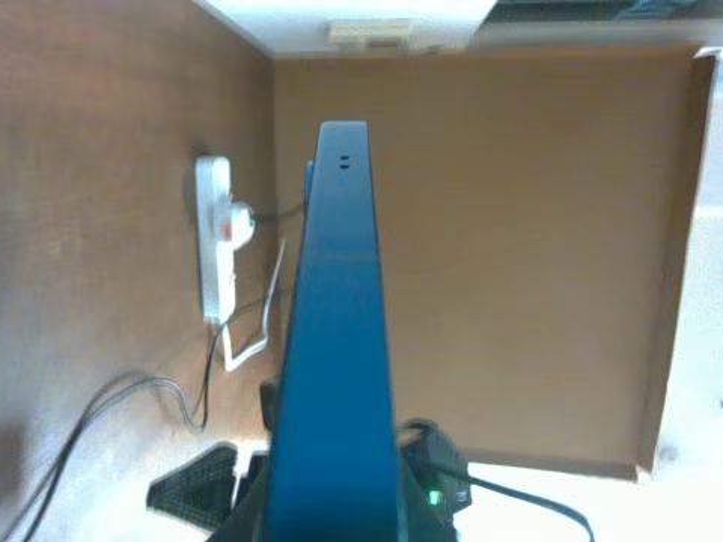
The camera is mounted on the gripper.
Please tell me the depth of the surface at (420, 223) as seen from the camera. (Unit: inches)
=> 38.2 in from the camera.
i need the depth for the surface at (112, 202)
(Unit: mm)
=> Roughly 423 mm from the viewpoint.
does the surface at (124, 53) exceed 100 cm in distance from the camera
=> No
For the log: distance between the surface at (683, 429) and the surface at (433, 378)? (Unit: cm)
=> They're about 226.0 cm apart.
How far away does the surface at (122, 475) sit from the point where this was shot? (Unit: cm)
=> The surface at (122, 475) sits about 44.6 cm away.
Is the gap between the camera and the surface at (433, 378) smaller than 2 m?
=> Yes
